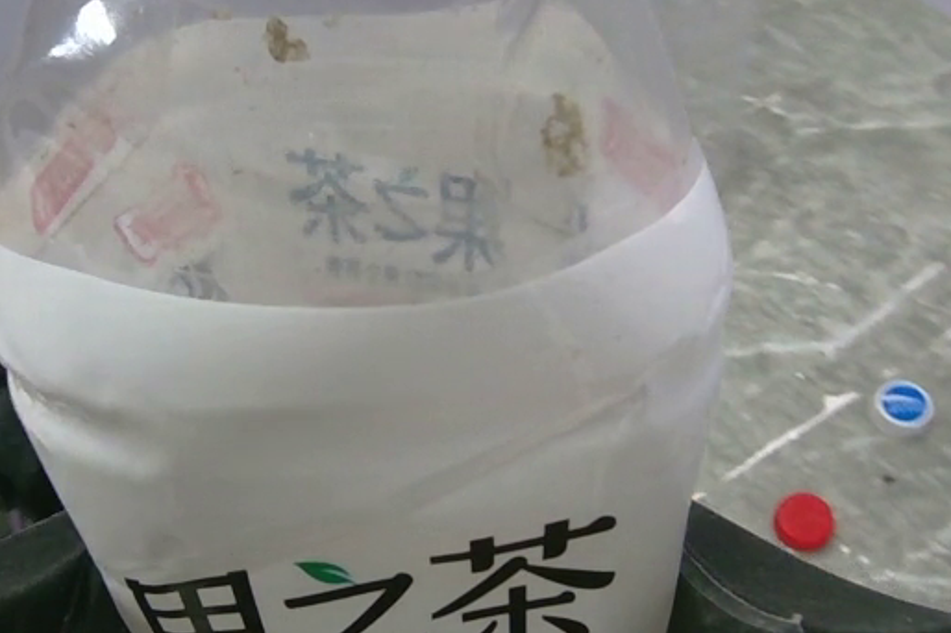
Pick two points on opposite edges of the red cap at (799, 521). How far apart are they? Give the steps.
Real span: about 3.2 cm
Edge pixels: (774, 521), (833, 521)
Apparent span = 833 - 774 = 59 px
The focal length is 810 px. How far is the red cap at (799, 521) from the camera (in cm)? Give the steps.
Distance = focal length * real span / apparent span = 810 * 3.2 / 59 = 43.9 cm
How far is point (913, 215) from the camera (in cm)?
54.3
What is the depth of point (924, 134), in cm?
57.2
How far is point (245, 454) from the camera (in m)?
0.065
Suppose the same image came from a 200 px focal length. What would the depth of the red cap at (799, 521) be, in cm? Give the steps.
Distance = focal length * real span / apparent span = 200 * 3.2 / 59 = 10.8 cm
